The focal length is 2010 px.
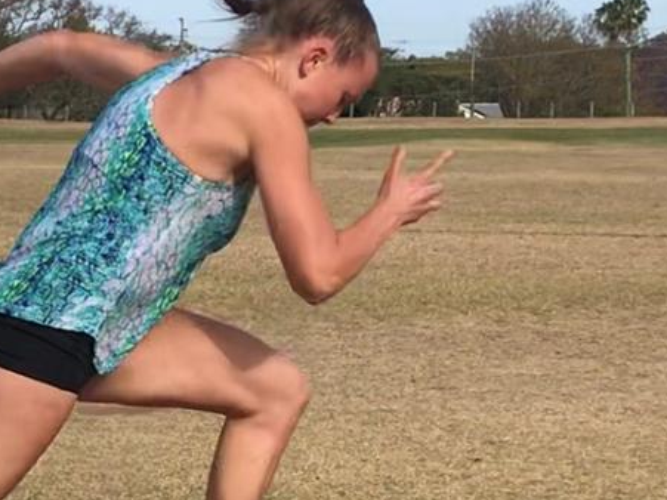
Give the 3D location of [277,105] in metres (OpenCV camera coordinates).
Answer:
(-0.11, -0.28, 3.90)

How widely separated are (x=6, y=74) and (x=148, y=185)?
82 centimetres

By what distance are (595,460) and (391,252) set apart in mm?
9763

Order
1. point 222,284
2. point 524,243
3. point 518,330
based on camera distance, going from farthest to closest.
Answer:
point 524,243
point 222,284
point 518,330

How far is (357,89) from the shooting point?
4154 mm

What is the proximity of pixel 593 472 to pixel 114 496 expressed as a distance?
199cm

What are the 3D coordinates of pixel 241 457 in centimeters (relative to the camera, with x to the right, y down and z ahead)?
(-20, 45, 438)

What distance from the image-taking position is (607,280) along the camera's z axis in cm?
1623

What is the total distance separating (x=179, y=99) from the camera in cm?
396

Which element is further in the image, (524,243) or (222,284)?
(524,243)

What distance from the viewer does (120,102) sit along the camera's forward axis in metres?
4.05

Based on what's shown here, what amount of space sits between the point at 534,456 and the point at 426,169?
4.35 meters

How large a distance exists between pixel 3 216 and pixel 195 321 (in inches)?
687

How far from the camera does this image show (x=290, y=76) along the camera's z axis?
405 centimetres

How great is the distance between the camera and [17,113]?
6644cm

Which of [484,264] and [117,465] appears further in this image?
[484,264]

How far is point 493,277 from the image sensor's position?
53.3ft

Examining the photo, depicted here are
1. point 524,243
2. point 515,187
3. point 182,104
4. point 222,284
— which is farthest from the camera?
point 515,187

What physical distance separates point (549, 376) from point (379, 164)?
67.8ft

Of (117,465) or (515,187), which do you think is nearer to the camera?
(117,465)

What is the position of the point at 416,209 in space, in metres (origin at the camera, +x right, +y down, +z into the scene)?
(0.16, -0.08, 4.04)

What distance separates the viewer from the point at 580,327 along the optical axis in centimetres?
1348

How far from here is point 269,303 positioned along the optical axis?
14.8m
